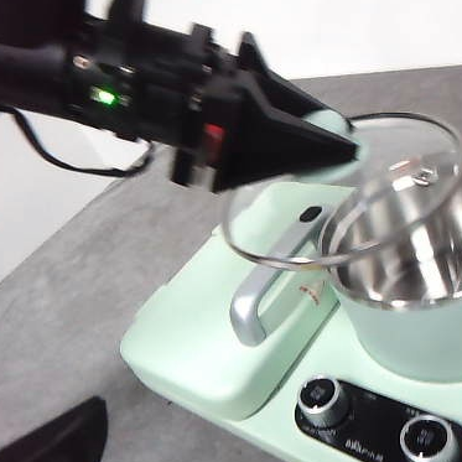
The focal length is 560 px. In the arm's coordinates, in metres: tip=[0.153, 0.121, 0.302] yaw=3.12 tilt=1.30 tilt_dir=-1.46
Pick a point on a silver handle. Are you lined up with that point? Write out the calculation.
Silver handle: pixel (244, 312)
Going straight down, the gripper lands: below the picture
Error right in the picture ≈ -0.107 m
Error up in the picture ≈ 0.239 m
Picture right, in the arm's axes = (cos(yaw), sin(yaw)) = (cos(3.12), sin(3.12)) = (-1.000, 0.022)
Picture up, in the arm's axes = (-sin(yaw), cos(yaw)) = (-0.022, -1.000)
Move = error right × picture right + error up × picture up = -0.107 × (-1.000, 0.022) + 0.239 × (-0.022, -1.000) = (0.102, -0.241) m
New position = tip + move = (0.153, 0.121) + (0.102, -0.241) = (0.255, -0.120) m
Length of the move = √(0.102² + (-0.241)²) = 0.262 m
Lined up (within 0.02 m)? 0.262 ≥ 0.02, so no
